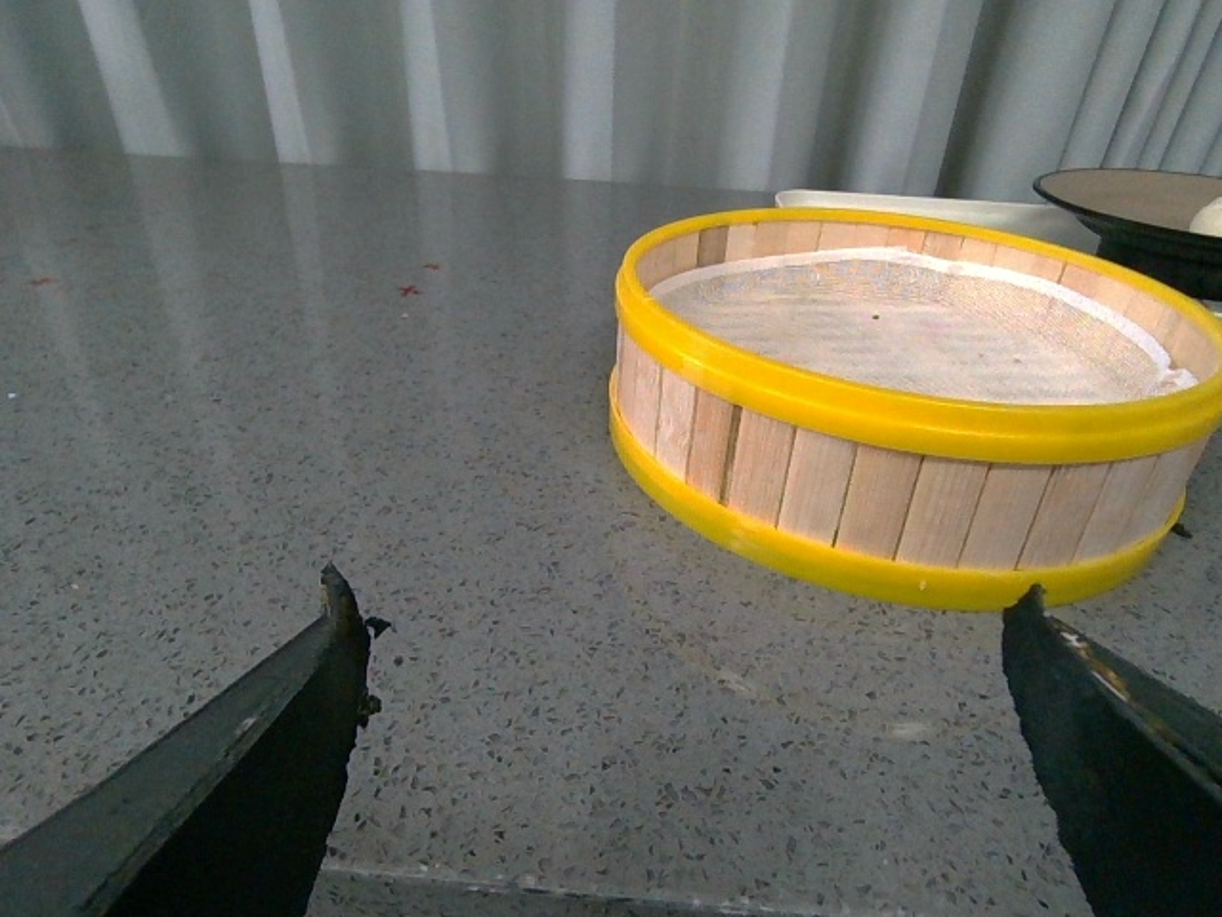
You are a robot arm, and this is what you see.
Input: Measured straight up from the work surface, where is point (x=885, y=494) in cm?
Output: 3.7
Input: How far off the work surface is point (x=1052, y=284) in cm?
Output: 5.2
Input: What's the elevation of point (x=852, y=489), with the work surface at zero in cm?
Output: 3.6
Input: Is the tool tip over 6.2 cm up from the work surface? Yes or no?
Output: yes
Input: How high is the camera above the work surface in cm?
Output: 15.3
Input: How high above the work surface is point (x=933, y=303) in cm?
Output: 3.2
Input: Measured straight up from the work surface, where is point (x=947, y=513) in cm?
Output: 3.4
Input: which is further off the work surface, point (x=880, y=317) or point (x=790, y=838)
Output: point (x=880, y=317)
